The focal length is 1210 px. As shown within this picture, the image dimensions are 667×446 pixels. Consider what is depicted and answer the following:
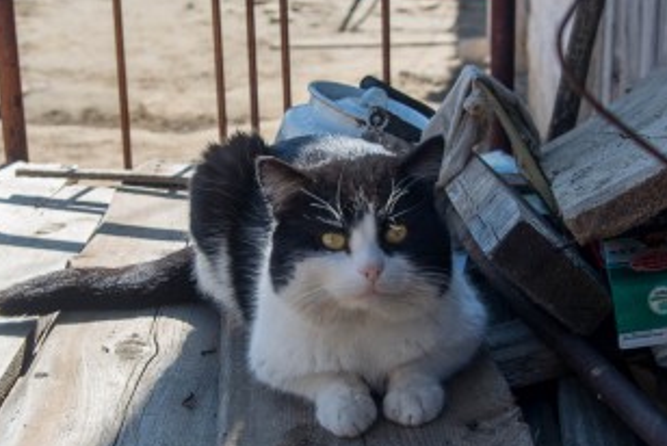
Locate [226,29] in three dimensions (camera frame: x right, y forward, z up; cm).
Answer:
(-81, 909, 147)

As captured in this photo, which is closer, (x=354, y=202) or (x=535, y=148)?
(x=354, y=202)

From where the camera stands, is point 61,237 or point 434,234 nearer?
point 434,234

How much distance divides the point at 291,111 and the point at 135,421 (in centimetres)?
139

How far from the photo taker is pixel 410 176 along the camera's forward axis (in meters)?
2.35

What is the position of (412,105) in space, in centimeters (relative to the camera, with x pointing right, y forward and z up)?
(24, 364, 36)

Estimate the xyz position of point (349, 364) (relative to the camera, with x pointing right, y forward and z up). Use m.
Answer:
(0.03, 2.32, -0.27)

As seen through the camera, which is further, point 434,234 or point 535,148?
point 535,148

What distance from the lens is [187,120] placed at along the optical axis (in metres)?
6.77

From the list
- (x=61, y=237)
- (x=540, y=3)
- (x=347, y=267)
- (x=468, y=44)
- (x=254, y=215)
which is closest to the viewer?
(x=347, y=267)

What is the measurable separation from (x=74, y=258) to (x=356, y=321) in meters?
1.19

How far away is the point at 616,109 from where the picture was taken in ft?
9.47

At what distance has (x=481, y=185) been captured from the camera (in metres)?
2.66

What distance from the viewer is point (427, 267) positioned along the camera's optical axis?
90.9 inches

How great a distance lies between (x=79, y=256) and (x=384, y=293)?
130cm

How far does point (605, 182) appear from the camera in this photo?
225cm

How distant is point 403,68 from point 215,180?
5.11 meters

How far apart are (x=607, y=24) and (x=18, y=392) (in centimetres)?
254

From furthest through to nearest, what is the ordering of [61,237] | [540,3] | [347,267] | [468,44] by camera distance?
[468,44], [540,3], [61,237], [347,267]

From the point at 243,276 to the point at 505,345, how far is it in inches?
23.7

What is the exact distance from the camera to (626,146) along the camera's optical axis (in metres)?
2.37

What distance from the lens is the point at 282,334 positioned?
93.0 inches

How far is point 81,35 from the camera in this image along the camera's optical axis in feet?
29.9
